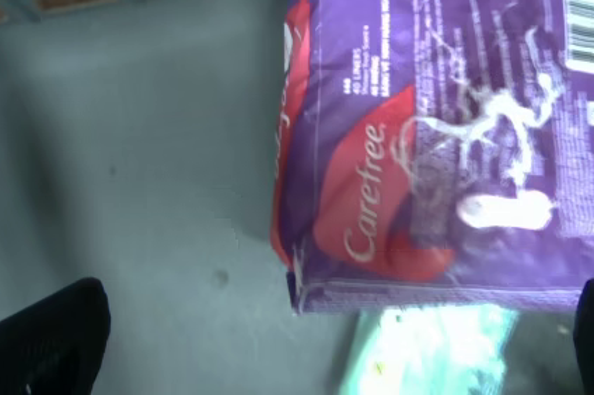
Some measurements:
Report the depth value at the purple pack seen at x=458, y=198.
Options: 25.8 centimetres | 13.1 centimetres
13.1 centimetres
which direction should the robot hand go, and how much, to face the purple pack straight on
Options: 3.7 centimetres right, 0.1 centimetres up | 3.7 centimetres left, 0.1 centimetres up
3.7 centimetres right, 0.1 centimetres up
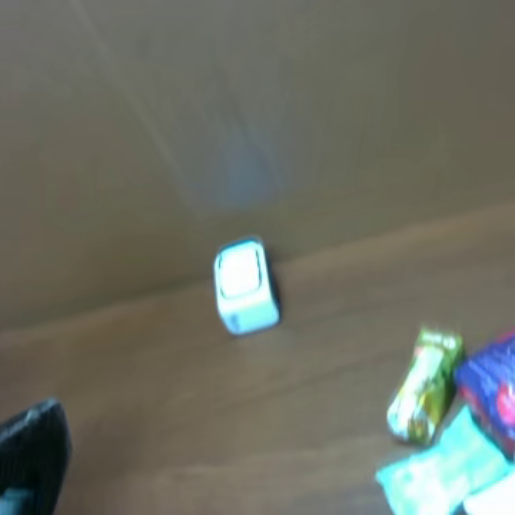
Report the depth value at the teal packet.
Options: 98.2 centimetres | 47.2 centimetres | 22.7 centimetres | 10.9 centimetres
47.2 centimetres
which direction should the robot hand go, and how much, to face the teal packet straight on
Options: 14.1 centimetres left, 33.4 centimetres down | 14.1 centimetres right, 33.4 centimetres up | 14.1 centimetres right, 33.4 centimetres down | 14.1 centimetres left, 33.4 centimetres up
14.1 centimetres right, 33.4 centimetres down
